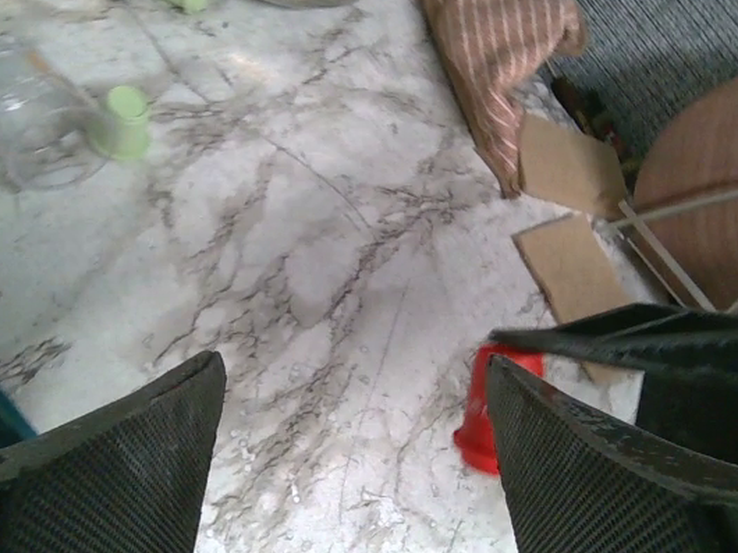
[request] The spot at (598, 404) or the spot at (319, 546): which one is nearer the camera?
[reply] The spot at (319, 546).
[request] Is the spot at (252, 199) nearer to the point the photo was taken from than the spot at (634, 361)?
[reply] No.
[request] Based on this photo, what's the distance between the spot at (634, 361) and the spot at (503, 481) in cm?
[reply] About 8.8 cm.
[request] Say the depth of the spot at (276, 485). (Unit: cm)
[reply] About 32.5 cm.
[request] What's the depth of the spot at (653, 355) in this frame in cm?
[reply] About 18.7 cm.
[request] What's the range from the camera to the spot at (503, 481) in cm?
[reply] About 12.7 cm.
